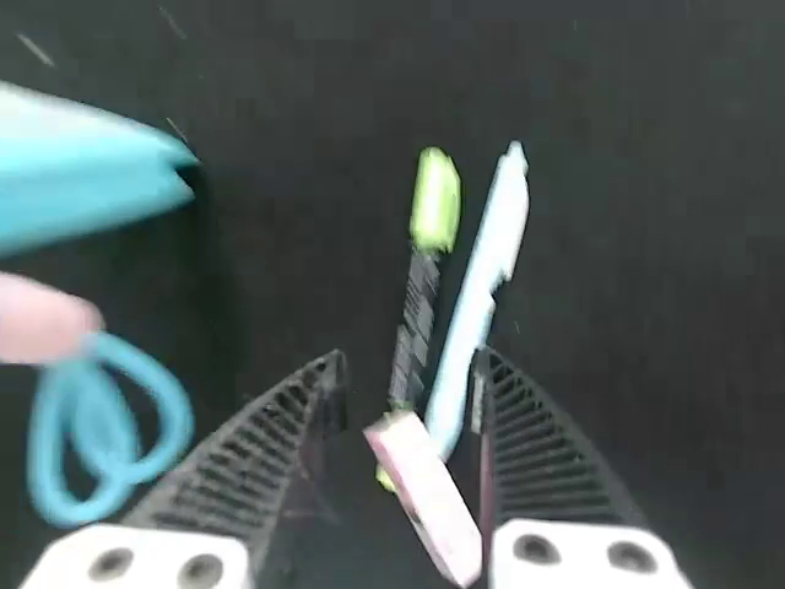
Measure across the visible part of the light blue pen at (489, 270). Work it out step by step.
Actual span ≈ 13.6 cm
Edges: (436, 448), (524, 154)
Apparent span = √((524 − 436)² + (448 − 154)²) = 307 px
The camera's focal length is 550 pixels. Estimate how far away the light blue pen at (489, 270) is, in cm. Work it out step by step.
Distance = focal length × actual span / apparent span = 550 × 13.6 / 307 = 24.4 cm
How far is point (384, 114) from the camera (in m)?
0.253
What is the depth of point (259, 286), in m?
0.227
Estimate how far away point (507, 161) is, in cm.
25.2
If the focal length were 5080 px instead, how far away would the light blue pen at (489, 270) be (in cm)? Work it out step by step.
Distance = focal length × actual span / apparent span = 5080 × 13.6 / 307 = 225.0 cm
